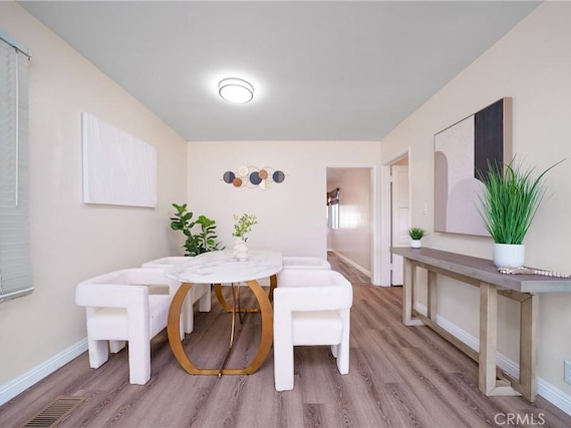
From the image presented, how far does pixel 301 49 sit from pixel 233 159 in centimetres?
236

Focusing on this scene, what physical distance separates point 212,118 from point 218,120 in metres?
0.08

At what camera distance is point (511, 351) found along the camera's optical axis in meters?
1.53

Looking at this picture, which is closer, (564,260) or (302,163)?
(564,260)

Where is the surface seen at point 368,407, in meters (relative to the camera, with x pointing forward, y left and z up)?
(1.31, -0.50, -1.14)

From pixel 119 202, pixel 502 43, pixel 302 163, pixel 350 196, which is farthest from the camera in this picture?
pixel 350 196

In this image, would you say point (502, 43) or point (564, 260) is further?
point (502, 43)

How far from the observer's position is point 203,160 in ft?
12.7

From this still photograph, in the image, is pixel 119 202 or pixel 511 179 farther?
pixel 119 202

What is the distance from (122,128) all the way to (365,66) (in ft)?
7.95

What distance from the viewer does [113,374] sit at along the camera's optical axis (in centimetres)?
164

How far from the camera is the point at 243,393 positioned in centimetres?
144

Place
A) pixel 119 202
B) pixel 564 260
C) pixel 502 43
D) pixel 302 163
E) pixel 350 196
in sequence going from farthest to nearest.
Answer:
pixel 350 196 → pixel 302 163 → pixel 119 202 → pixel 502 43 → pixel 564 260

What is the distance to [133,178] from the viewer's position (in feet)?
8.07

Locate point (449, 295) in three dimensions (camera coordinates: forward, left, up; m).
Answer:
(2.12, -1.59, -0.78)

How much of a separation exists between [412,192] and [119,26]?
3.13m

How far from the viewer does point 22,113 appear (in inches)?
57.3

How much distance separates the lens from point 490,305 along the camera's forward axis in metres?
1.35

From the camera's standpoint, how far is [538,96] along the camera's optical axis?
1.35 metres

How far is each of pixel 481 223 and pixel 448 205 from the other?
14.8 inches

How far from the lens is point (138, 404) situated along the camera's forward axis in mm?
1373

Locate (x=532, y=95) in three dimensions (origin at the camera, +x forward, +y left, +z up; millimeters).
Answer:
(1378, -1570, 751)

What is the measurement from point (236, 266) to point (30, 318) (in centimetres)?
134
